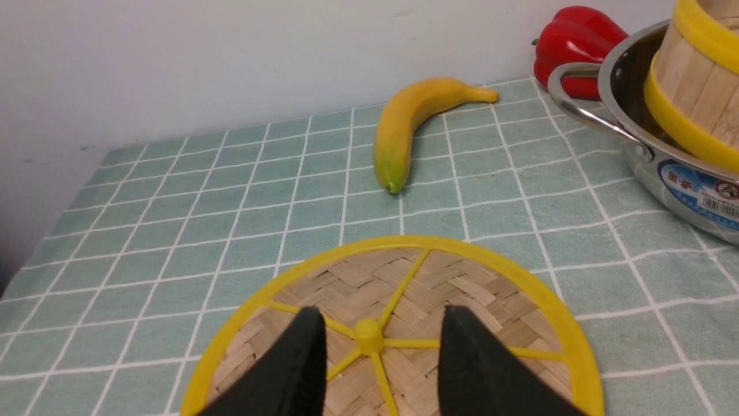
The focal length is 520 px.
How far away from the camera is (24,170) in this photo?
664 millimetres

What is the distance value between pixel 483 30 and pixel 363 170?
19.8 centimetres

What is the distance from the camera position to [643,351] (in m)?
0.277

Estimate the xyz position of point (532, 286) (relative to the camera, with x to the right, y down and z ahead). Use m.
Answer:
(0.094, 0.042, 0.306)

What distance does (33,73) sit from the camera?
1.901 feet

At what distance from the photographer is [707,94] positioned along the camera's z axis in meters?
0.288

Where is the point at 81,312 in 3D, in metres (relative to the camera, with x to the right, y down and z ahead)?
(-0.224, 0.076, 0.405)

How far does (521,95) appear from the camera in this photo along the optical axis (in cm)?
53.7

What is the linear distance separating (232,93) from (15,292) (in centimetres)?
28.9

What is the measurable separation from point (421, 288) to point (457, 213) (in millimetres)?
101

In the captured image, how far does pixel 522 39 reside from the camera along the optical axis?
54.2 cm

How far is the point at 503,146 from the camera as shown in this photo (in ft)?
1.531

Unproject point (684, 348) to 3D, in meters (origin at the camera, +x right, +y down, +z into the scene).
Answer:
(0.164, 0.070, 0.274)

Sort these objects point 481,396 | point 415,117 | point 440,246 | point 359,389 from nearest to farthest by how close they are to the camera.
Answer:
1. point 481,396
2. point 359,389
3. point 440,246
4. point 415,117

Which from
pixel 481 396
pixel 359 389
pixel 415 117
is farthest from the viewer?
pixel 415 117

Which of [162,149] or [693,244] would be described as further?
[162,149]

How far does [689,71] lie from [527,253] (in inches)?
5.61

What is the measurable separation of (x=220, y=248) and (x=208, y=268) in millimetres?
24

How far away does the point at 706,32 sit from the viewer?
11.06 inches

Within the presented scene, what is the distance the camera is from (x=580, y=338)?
0.269 meters

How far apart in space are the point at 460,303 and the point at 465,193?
0.137m

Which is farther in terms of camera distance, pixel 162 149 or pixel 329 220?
pixel 162 149

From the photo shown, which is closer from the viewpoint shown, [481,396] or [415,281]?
[481,396]
